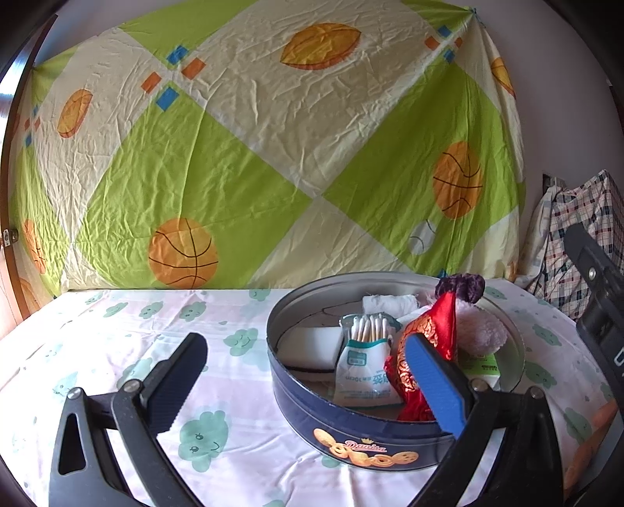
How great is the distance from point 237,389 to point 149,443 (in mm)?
194

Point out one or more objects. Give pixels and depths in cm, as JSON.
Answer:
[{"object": "round cookie tin", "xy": [367, 445], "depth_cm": 11.1}, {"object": "cloud-print bedsheet", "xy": [117, 351], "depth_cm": 24.4}]

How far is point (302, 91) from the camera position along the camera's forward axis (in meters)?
0.312

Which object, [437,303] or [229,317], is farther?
[229,317]

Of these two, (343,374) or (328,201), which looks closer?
(343,374)

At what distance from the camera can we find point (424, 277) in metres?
0.312

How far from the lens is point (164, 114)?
300 millimetres

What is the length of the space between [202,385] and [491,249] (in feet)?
1.959

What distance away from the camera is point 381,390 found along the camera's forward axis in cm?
16.0

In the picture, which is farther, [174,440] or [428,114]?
[428,114]

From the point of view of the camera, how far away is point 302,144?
1.136 feet

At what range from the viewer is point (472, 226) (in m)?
0.415

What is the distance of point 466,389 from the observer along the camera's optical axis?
60 mm

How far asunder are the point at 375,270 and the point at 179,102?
48.1 cm

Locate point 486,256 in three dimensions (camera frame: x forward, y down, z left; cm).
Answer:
(43.6, -2.5, -42.1)

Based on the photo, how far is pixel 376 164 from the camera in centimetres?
37.5

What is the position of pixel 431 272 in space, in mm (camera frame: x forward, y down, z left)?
(449, 11, -263)

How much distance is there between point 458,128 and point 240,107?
420mm
